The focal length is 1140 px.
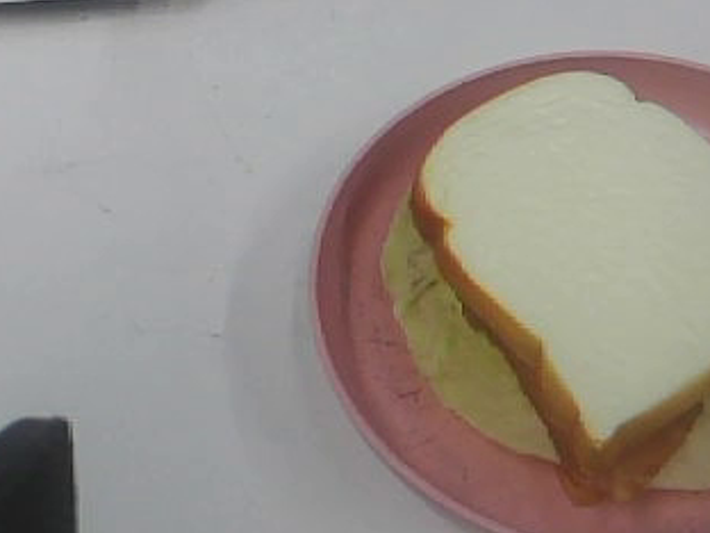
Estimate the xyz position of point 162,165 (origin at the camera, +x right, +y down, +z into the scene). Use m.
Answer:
(-0.081, -0.043, 0.483)

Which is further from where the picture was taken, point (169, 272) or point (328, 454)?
point (169, 272)

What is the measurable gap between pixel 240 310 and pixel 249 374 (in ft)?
0.094

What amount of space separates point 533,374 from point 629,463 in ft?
0.128

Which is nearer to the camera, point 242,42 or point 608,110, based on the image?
point 608,110

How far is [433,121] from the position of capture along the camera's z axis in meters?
0.443

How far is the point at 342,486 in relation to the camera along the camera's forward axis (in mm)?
387

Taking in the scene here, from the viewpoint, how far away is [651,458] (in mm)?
344

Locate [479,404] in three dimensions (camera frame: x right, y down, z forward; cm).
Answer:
(4.1, 4.5, 37.4)

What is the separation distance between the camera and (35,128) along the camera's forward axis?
50.4cm

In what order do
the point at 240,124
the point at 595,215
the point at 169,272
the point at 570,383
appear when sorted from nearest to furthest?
the point at 570,383, the point at 595,215, the point at 169,272, the point at 240,124

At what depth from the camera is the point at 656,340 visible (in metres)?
0.344

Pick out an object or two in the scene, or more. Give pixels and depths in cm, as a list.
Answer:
- sandwich [626,267]: 36.1 cm
- round pink plate [344,281]: 41.9 cm

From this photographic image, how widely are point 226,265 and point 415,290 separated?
0.085 m

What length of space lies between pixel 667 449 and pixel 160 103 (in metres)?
0.272

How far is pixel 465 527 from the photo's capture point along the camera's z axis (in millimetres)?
373

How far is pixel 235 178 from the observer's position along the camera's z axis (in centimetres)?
47.4

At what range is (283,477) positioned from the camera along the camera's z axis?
1.284ft
